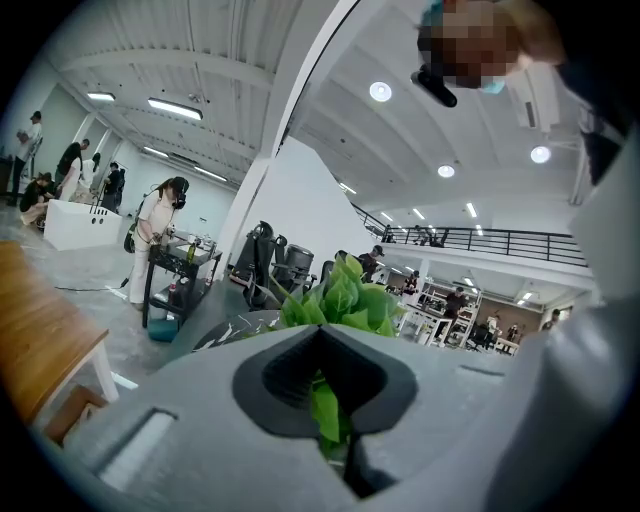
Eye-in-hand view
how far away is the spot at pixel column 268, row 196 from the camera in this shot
The camera is 3212 mm from the spot at pixel column 268, row 196.
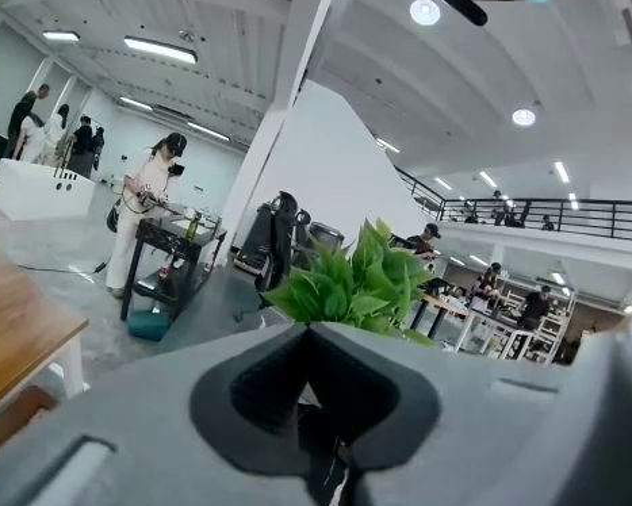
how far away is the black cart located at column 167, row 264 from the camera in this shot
The camera is 1542 mm from the black cart located at column 167, row 264.
